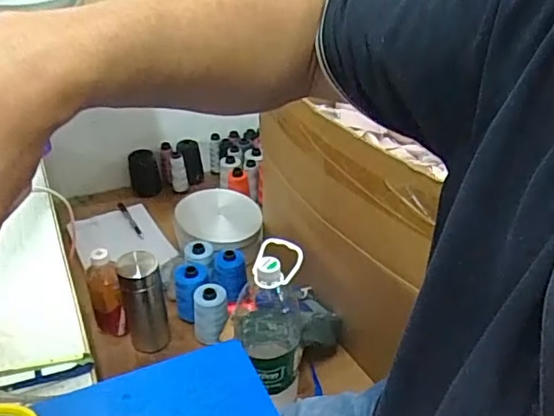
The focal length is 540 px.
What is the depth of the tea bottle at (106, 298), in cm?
98.9
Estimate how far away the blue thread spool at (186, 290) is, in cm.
106.6
